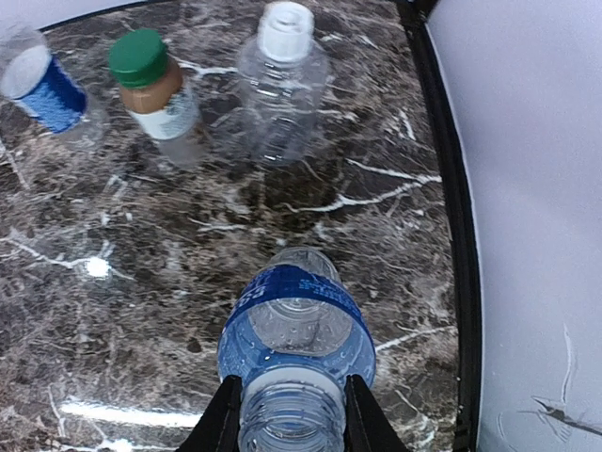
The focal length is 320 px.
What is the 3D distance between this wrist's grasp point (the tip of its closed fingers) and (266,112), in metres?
0.189

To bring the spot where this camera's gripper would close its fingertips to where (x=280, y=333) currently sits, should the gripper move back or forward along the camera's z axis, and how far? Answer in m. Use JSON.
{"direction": "forward", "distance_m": 0.018}

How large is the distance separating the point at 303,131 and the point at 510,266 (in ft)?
0.970

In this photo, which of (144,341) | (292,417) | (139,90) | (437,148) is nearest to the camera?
(292,417)

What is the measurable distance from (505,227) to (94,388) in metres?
0.523

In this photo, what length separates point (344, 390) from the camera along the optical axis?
90 millimetres

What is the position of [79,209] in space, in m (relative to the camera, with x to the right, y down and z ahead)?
(-0.245, -0.020, 0.316)

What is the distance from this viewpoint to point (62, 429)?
27.0 centimetres

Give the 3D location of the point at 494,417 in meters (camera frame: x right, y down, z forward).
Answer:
(0.278, 0.262, 0.329)

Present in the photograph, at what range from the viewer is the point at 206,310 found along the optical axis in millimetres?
312

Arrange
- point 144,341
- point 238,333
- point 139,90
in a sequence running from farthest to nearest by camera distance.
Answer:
point 144,341 → point 139,90 → point 238,333

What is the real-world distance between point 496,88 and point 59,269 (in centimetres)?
57.1

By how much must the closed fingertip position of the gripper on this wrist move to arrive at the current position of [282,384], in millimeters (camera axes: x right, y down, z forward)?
(-3, -4, -4)

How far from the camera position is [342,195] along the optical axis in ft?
1.123

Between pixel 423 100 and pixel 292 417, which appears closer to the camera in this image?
pixel 292 417

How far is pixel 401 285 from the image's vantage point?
0.332m

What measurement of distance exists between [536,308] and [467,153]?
23.4 centimetres

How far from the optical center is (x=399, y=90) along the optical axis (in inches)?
14.59

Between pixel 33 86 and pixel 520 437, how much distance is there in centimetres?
63.3

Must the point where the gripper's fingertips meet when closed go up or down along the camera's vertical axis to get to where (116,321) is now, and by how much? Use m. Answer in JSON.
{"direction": "down", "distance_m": 0.050}

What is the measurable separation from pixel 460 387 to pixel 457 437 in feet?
0.254

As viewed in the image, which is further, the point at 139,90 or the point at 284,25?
the point at 139,90

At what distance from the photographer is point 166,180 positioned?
33.0 centimetres

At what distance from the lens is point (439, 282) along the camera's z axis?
1.103 feet

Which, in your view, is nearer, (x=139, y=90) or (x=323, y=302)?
(x=323, y=302)

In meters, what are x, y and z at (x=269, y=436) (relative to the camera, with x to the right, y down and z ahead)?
(-0.007, 0.061, 0.080)

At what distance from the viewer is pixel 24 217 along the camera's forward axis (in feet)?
1.009
